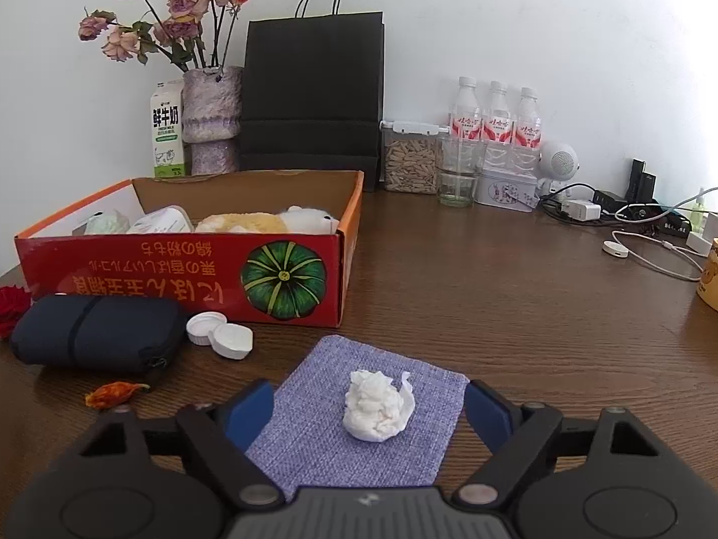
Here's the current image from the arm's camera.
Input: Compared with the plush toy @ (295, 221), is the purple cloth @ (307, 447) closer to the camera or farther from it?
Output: closer
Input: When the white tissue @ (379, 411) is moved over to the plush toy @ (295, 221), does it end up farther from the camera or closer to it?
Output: farther
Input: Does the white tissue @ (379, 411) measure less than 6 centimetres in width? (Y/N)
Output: Y
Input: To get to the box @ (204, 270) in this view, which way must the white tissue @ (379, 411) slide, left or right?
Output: left
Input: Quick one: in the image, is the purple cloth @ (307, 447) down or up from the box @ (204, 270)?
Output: down
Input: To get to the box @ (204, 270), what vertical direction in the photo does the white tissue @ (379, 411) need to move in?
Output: up
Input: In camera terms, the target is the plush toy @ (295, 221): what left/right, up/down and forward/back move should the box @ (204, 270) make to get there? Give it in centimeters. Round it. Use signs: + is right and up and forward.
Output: (5, 5, 7)
